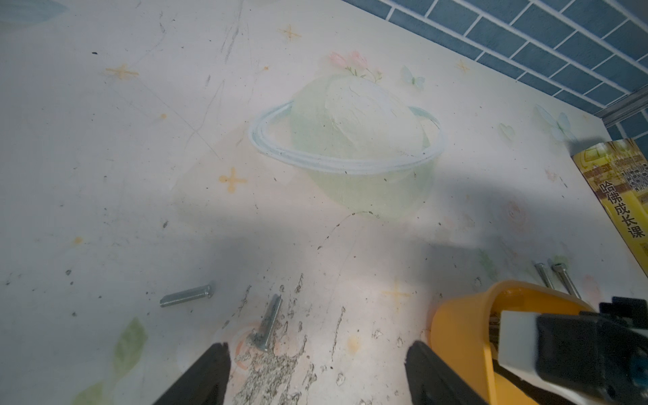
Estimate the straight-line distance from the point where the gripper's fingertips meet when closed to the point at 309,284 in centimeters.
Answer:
10.2

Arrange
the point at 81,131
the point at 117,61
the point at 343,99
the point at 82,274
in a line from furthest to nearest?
the point at 343,99 → the point at 117,61 → the point at 81,131 → the point at 82,274

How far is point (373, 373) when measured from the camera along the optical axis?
0.625 ft

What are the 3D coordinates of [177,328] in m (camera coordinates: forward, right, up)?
(0.158, -0.097, -0.073)

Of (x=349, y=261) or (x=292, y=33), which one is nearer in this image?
(x=349, y=261)

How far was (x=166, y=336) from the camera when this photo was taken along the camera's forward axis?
15.5 centimetres

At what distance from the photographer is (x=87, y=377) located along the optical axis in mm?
136

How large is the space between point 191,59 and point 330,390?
315mm

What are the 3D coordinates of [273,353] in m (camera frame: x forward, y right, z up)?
(0.172, -0.033, -0.097)

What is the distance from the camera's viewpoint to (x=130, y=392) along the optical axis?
140mm

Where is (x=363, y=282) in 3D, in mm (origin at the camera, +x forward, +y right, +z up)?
(214, 44, -58)

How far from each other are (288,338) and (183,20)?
1.052 ft

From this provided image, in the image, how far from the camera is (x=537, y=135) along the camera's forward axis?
0.43m

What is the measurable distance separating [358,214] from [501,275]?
0.646ft

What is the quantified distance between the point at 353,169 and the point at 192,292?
18.6cm

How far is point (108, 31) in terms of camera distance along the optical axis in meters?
0.21

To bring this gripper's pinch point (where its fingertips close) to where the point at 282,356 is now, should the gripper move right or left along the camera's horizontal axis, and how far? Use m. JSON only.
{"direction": "left", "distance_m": 0.026}

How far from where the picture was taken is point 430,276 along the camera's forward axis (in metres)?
0.24

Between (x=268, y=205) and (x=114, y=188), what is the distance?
0.381ft

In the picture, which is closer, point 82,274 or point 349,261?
point 82,274

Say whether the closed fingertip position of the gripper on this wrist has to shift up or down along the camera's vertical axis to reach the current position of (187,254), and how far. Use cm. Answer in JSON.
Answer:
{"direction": "up", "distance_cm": 2.3}

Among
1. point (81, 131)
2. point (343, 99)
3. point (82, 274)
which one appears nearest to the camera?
point (82, 274)

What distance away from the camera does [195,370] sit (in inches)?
3.01

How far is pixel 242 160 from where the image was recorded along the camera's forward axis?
21.5 centimetres

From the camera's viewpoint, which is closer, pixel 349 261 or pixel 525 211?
pixel 349 261

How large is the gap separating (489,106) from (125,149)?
20.81 inches

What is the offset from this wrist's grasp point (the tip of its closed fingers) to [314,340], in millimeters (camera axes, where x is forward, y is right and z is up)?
(89, -2, -43)
